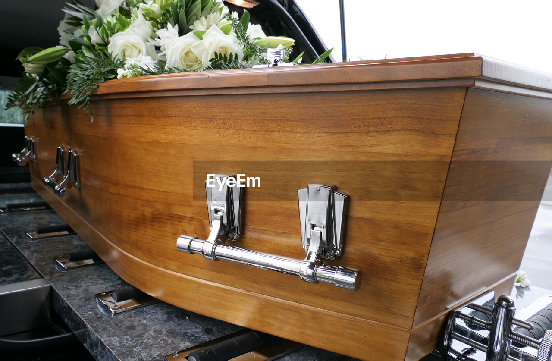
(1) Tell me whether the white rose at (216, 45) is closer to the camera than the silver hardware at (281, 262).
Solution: No
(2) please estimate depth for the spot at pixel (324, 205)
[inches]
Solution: Approximately 27.8 in
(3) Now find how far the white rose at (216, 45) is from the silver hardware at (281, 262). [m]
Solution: Approximately 0.414 m
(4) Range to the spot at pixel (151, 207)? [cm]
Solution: Approximately 93.1 cm
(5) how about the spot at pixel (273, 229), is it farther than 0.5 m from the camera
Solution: Yes
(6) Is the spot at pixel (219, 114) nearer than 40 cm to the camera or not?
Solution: No
